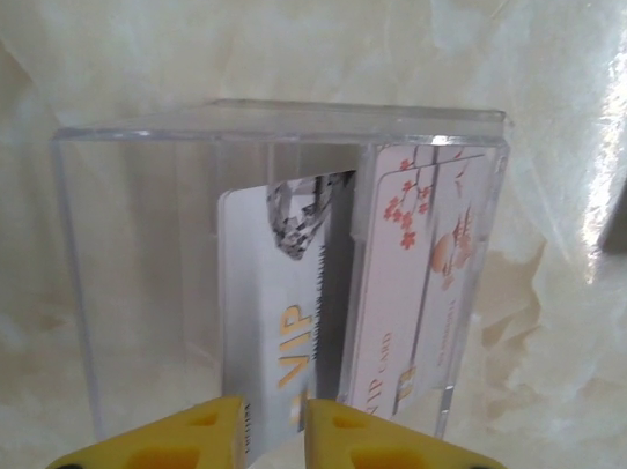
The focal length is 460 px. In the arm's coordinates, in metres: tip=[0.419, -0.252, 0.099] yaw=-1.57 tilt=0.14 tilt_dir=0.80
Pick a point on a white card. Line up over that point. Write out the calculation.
White card: pixel (274, 320)
Going straight down, the gripper lands at: (289, 331)
Gap right in the image ≈ -0.004 m
Gap up in the image ≈ 0.005 m
Image right, in the arm's axes = (cos(yaw), sin(yaw)) = (cos(-1.57), sin(-1.57)) = (0.001, -1.000)
Image up, in the arm's axes = (-sin(yaw), cos(yaw)) = (1.000, 0.001)
Move = gap right · image right + gap up · image up = -0.004 · (0.001, -1.000) + 0.005 · (1.000, 0.001) = (0.005, 0.004) m
New position = tip + move = (0.419, -0.252) + (0.005, 0.004) = (0.424, -0.248) m
Length of the move = √(0.005² + 0.004²) = 0.006 m
Lined up already (within 0.02 m)? 0.006 < 0.02, so yes
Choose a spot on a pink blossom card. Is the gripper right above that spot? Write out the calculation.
Pink blossom card: pixel (419, 274)
Going straight down, the gripper lands at: (289, 331)
Gap right in the image ≈ 0.037 m
Gap up in the image ≈ 0.013 m
Image right, in the arm's axes = (cos(yaw), sin(yaw)) = (cos(-1.57), sin(-1.57)) = (0.001, -1.000)
Image up, in the arm's axes = (-sin(yaw), cos(yaw)) = (1.000, 0.001)
Move = gap right · image right + gap up · image up = 0.037 · (0.001, -1.000) + 0.013 · (1.000, 0.001) = (0.013, -0.037) m
New position = tip + move = (0.419, -0.252) + (0.013, -0.037) = (0.432, -0.289) m
Length of the move = √(0.013² + (-0.037)²) = 0.039 m
Lined up (within 0.02 m)? 0.039 ≥ 0.02, so no
